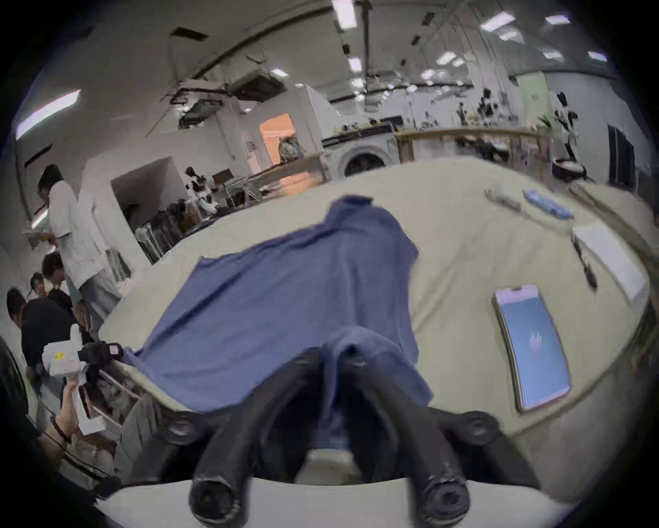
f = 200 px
What is the direct line distance between pixel (299, 352) and pixel (197, 346), in mm? Return JSON.
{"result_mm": 213}

Pixel (284, 351) is how far from the camera, in mm? Return JSON.
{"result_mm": 241}

How far does the camera sit from pixel (396, 267), in mm? Return JSON.
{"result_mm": 302}

Which is farther out, pixel (190, 141) or pixel (197, 346)? Return JSON.
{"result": "pixel (190, 141)"}

Does pixel (302, 169) lie farther from the camera than pixel (379, 321)? Return JSON.
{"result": true}

Range to pixel (299, 352), in mm? Return JSON.
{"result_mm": 235}

